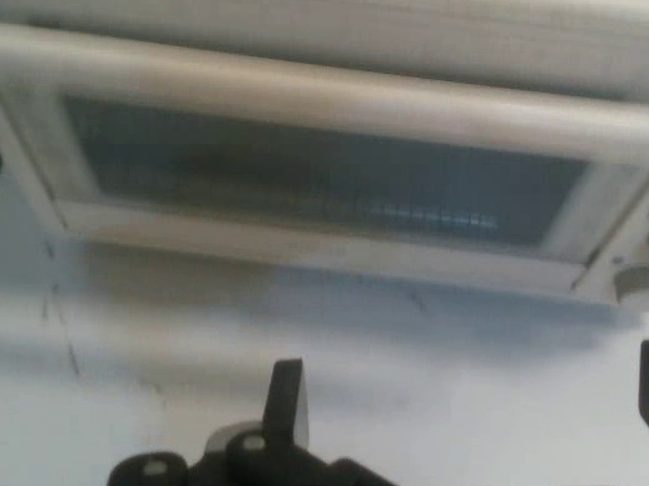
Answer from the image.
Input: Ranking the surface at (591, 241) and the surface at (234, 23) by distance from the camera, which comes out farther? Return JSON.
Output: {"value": "surface at (591, 241)"}
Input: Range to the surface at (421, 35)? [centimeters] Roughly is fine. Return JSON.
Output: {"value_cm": 36}
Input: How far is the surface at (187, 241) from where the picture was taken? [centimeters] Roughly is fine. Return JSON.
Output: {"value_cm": 58}
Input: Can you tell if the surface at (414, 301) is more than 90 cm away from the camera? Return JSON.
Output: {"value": false}
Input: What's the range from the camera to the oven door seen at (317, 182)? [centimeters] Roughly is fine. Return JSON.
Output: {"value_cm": 52}
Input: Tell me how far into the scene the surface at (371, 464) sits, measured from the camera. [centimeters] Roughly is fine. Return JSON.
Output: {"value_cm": 56}
